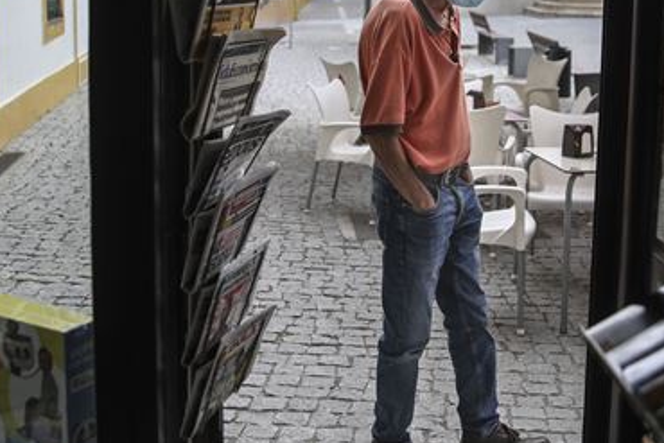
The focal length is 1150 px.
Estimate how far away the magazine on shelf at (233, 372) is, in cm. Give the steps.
Edge pixels: (276, 309), (184, 411)
Actual size ≈ 33.1 cm
Size in pixels = √((276 - 184)² + (411 - 309)²) = 137 px
Distance = focal length × actual size / size in pixels = 1150 × 33.1 / 137 = 277.8 cm
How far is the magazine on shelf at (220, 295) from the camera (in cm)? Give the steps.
Edge pixels: (267, 242), (183, 362)
Actual size ≈ 34.5 cm
Size in pixels = √((267 - 183)² + (362 - 242)²) = 146 px
Distance = focal length × actual size / size in pixels = 1150 × 34.5 / 146 = 271.7 cm
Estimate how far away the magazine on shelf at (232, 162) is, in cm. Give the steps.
Edge pixels: (186, 196), (291, 112)
Actual size ≈ 30.0 cm
Size in pixels = √((291 - 186)² + (196 - 112)²) = 134 px
Distance = focal length × actual size / size in pixels = 1150 × 30.0 / 134 = 257.5 cm
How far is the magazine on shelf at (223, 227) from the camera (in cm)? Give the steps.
Edge pixels: (275, 165), (185, 290)
Actual size ≈ 35.3 cm
Size in pixels = √((275 - 185)² + (290 - 165)²) = 154 px
Distance = focal length × actual size / size in pixels = 1150 × 35.3 / 154 = 263.6 cm
